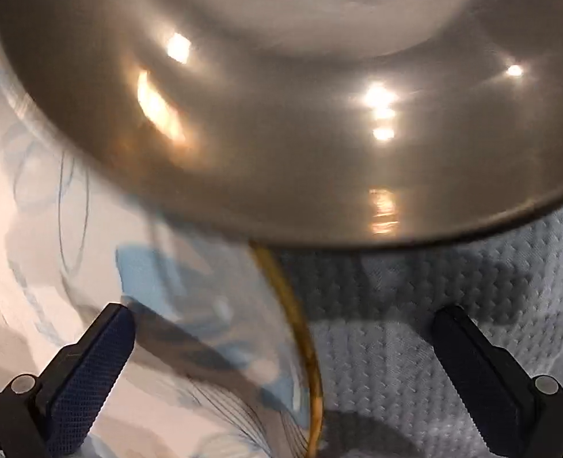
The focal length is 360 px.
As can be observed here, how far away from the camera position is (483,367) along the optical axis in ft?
0.246

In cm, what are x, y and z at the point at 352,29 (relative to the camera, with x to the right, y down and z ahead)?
(1.8, -4.9, 7.7)

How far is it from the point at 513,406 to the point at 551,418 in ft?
0.034

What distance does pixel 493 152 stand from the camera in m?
0.072

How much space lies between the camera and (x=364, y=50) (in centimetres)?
7.8

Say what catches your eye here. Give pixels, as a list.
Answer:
- steel bowl [333, 17]

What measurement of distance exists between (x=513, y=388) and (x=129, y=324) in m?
0.109

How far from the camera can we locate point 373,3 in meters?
0.074

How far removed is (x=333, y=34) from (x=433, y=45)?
0.026m

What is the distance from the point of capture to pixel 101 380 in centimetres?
8.5

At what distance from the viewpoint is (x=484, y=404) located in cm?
7.2

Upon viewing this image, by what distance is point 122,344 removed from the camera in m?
0.098

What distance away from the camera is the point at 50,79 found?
72mm

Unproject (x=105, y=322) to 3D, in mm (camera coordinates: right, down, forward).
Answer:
(-50, 27, 91)
